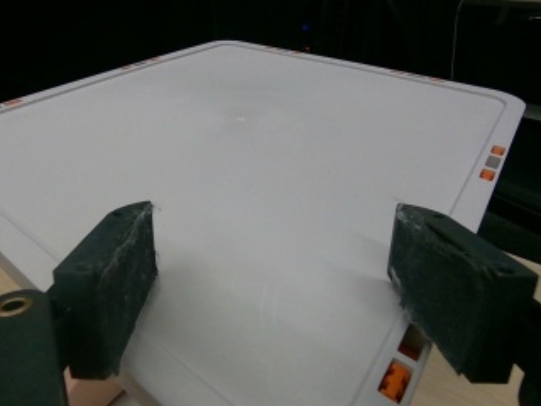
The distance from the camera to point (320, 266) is 11.0 centimeters.
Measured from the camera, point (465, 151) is 19.2 centimeters away.
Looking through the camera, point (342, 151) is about 19.0 centimeters away.
